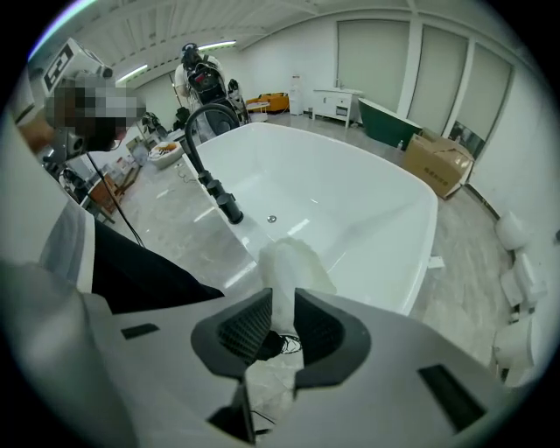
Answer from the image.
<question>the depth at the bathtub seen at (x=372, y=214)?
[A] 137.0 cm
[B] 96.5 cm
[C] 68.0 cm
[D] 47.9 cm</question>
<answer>C</answer>
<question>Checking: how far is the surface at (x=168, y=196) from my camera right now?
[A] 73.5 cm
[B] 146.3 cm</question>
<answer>B</answer>
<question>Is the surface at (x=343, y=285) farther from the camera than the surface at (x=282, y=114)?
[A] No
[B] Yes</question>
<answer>A</answer>
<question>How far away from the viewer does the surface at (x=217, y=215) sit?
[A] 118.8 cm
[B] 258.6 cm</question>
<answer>A</answer>
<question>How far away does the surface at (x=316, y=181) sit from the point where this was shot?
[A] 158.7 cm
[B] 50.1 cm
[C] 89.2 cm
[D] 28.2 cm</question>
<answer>C</answer>
